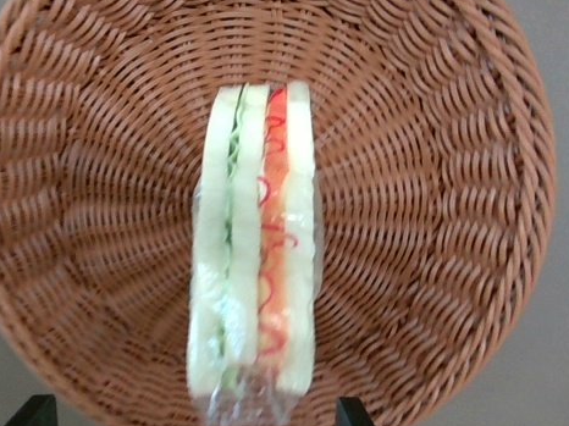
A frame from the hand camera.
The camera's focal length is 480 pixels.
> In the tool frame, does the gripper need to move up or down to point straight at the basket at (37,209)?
Go up.
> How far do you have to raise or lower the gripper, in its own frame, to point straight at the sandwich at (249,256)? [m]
Move the gripper 0.045m up.
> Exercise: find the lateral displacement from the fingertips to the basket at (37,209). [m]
Roughly 0.100m left for the basket at (37,209).
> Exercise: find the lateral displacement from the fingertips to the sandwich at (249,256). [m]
Roughly 0.018m right for the sandwich at (249,256).
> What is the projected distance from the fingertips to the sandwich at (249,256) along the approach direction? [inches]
Around 1.3in forward.
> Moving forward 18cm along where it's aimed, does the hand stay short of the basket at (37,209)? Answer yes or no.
no
